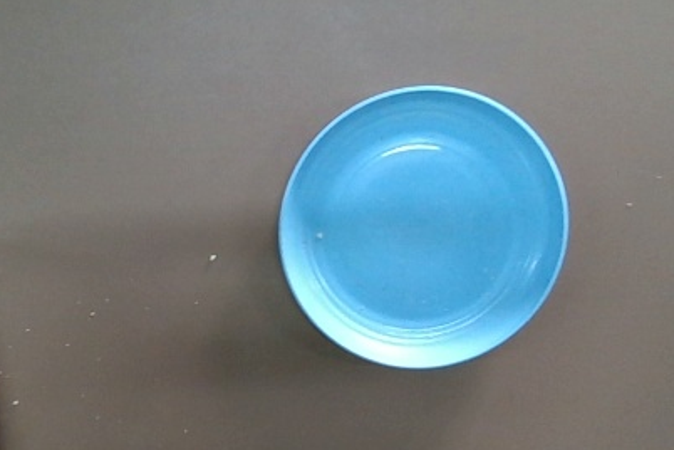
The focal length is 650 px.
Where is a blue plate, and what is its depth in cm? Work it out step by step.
Position in the image: (426, 215)
Endpoints: (280, 226), (567, 226)
Apparent size = 567 - 280 = 287 px
Actual size ≈ 19.6 cm
Distance from the camera = focal length · actual size / apparent size = 650 · 19.6 / 287 = 44.4 cm
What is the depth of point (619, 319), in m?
0.487
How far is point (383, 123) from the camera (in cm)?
44.4
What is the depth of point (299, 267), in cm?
46.5
